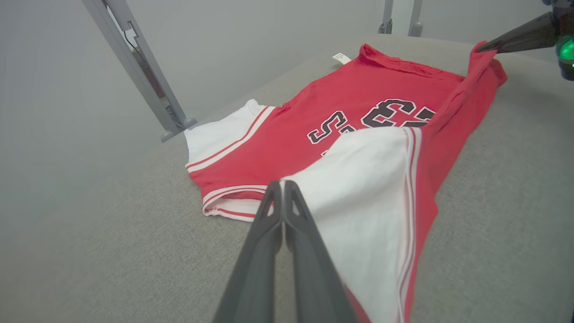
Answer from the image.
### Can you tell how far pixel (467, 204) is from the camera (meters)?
Somewhere near 0.201 meters.

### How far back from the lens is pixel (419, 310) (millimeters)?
Pixel (419, 310) sits about 156 millimeters away.

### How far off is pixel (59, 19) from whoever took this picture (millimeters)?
371 millimeters.

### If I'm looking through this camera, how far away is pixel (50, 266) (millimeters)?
Roughly 220 millimeters from the viewpoint.

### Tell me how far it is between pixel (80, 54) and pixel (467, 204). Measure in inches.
Just about 26.5 inches.

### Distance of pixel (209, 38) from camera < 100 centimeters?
Yep

